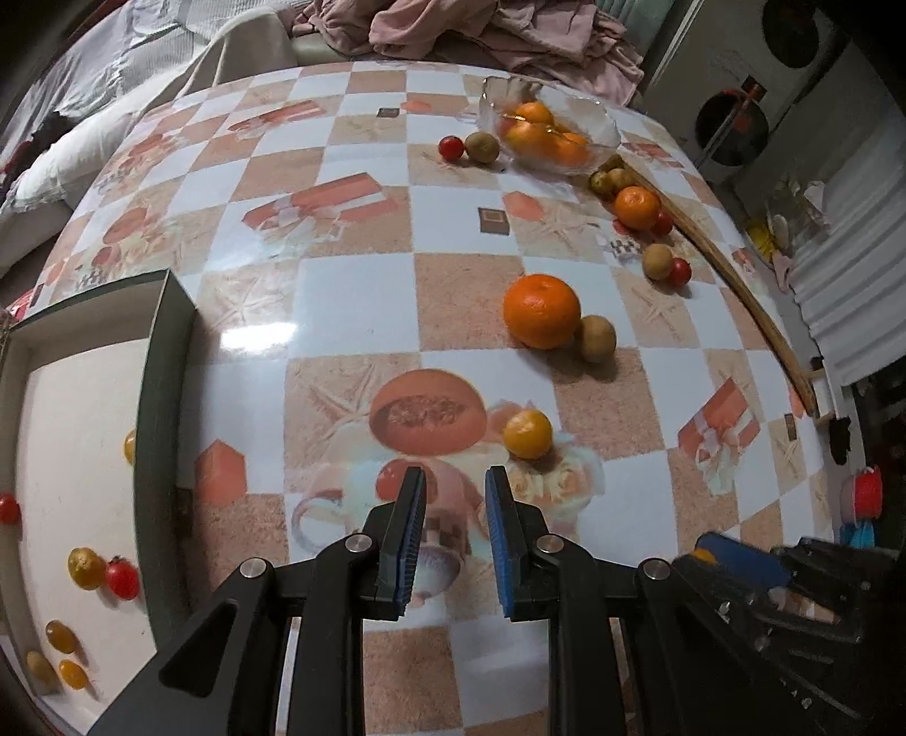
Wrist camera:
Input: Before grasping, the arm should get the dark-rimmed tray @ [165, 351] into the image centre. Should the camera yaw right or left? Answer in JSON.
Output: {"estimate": "left"}
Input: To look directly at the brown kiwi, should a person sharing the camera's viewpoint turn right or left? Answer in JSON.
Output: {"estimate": "right"}
